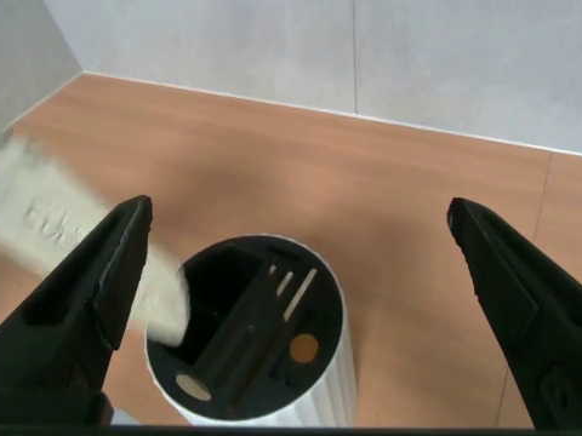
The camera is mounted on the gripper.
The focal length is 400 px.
Operator: How far does the surface at (378, 214) sit from the surface at (297, 201) in inches?
Robot: about 5.3 inches
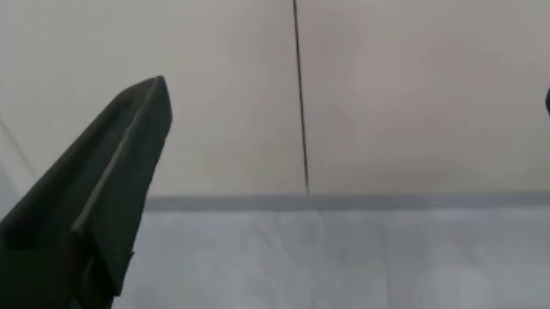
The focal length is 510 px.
Operator: How far does the pale floor at (342, 280) sit from the double doors at (482, 0) in inches?
Robot: about 20.2 inches
